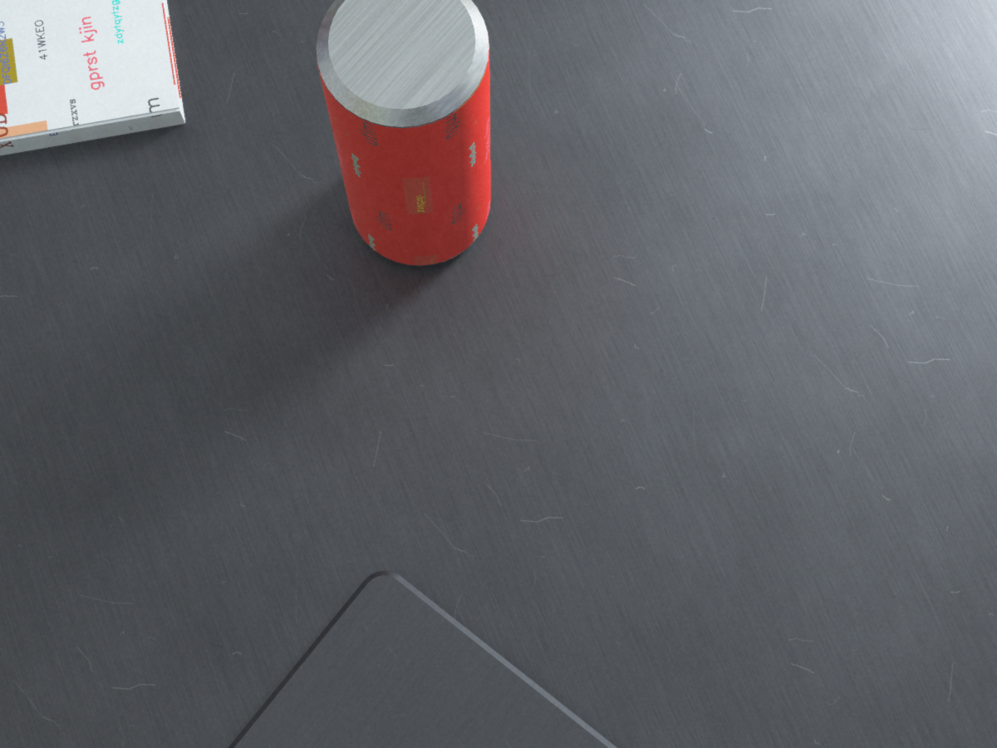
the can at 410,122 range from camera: 20.5 in
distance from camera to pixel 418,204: 22.9 in
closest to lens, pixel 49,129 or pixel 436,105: pixel 436,105
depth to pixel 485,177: 23.8 in
